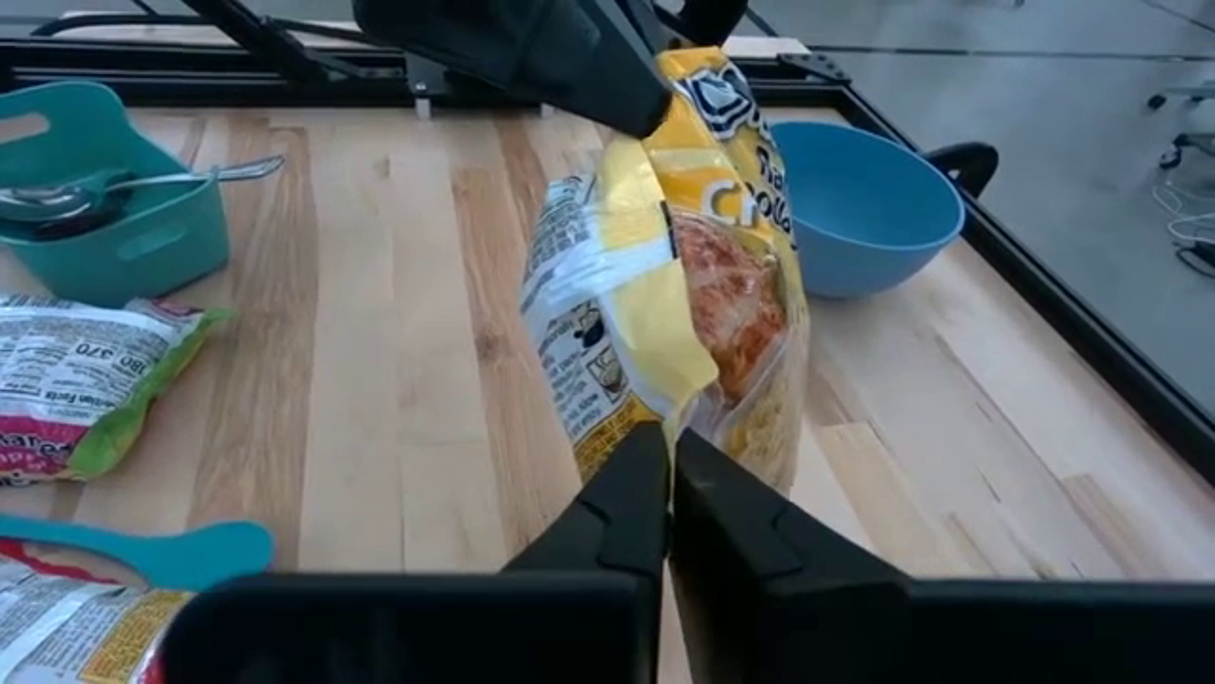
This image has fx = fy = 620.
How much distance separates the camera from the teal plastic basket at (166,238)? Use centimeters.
The teal plastic basket at (166,238) sits about 33 centimeters away.
